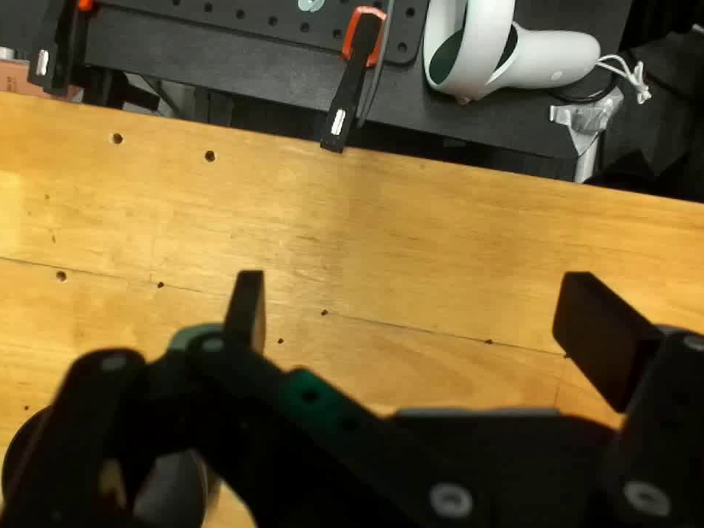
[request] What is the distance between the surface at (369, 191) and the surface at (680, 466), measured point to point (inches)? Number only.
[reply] 15.7
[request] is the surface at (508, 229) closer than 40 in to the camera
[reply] yes
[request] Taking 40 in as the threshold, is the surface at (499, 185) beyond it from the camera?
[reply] no
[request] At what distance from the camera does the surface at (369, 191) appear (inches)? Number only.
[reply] 18.2
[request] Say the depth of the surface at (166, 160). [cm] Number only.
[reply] 46.3
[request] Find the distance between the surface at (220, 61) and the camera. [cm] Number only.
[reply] 52.7
